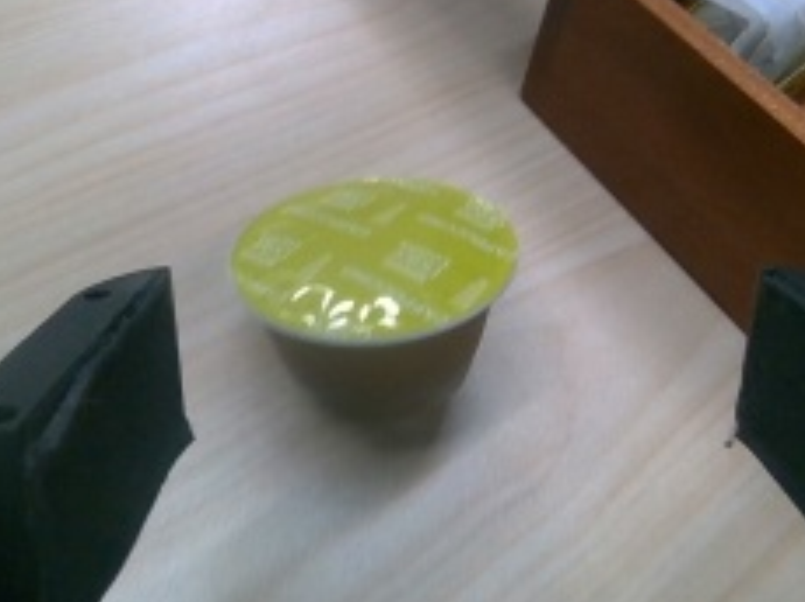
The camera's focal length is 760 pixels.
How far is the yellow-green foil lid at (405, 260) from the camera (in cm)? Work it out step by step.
True size ≈ 5.1 cm
Edge pixels: (232, 260), (516, 260)
Apparent size = 516 - 232 = 284 px
Depth = focal length · true size / apparent size = 760 · 5.1 / 284 = 13.6 cm
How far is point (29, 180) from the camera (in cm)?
18.4
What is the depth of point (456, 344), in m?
0.135
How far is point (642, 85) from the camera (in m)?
0.170
